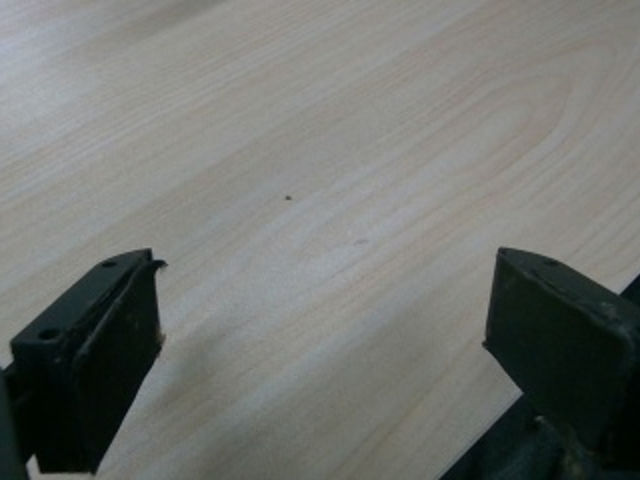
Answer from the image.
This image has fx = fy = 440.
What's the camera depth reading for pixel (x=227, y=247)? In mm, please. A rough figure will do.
131

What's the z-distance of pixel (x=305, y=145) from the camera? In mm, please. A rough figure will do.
150

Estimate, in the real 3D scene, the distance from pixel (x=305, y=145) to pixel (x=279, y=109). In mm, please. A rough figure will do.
18

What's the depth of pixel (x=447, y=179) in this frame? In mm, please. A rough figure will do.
148

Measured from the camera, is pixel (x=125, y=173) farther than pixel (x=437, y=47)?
Nope.

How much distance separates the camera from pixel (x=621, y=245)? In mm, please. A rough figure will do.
142

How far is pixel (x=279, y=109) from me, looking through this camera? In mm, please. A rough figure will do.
156

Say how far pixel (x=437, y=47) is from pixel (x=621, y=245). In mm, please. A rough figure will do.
98

